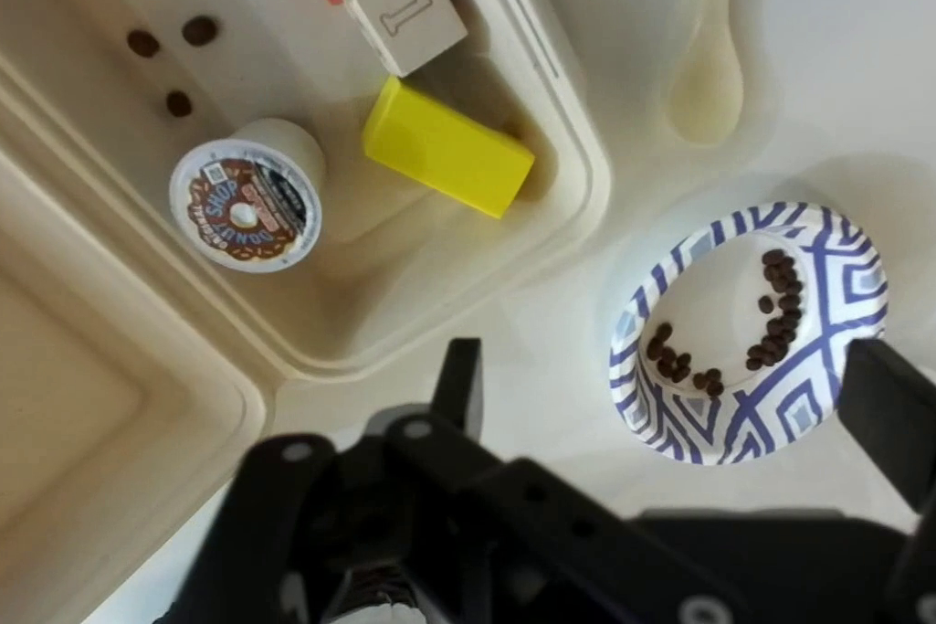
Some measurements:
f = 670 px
Find the true width of the yellow block @ [425, 141]. [centimetres] Answer: Around 3.0 centimetres, I'd say.
Give the true size of the yellow block @ [425, 141] along its longest axis. [centimetres] Answer: 6.4 centimetres, roughly.
If I'm looking through this camera, how far away is the blue-patterned paper bowl in centimetres? Answer: 38.2 centimetres.
If I drew a straight line from the white block @ [404, 13] to the blue-patterned paper bowl @ [730, 428], how long would it be in centimetres? Answer: The distance is about 27.6 centimetres.
